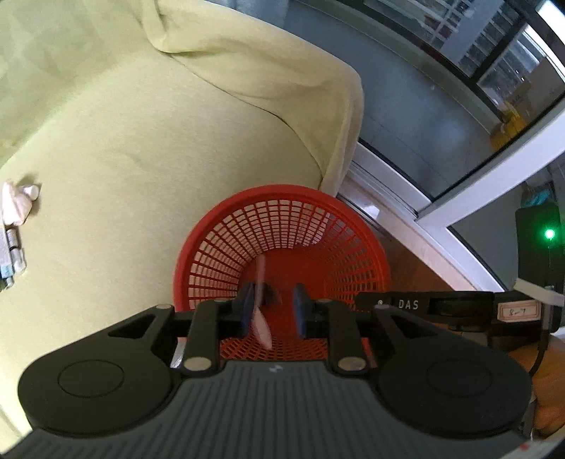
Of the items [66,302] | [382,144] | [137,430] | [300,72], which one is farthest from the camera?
[382,144]

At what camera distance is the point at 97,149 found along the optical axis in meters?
0.373

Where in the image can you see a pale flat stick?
(262,333)

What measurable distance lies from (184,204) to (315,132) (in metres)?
0.262

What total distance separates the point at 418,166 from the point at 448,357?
1006 mm

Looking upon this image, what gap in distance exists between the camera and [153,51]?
18.86 inches

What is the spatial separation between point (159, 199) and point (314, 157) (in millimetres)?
284

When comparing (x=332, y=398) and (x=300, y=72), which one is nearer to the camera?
(x=332, y=398)

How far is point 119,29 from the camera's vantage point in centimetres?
39.1

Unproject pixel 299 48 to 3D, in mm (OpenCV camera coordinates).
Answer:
(28, -281, 342)

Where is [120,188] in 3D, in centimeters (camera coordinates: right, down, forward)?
(-25.6, -6.5, 36.1)

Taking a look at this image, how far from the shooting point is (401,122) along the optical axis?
2.799 ft

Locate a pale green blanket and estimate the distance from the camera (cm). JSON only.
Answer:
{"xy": [141, 141], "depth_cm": 40.2}

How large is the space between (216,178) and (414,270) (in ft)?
2.339

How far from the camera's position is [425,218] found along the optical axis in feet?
3.012

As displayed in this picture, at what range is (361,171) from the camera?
0.929 m

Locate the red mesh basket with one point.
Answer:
[283,239]

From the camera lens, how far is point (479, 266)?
91.4 centimetres

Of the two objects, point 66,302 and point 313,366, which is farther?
point 66,302

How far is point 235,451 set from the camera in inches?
1.39
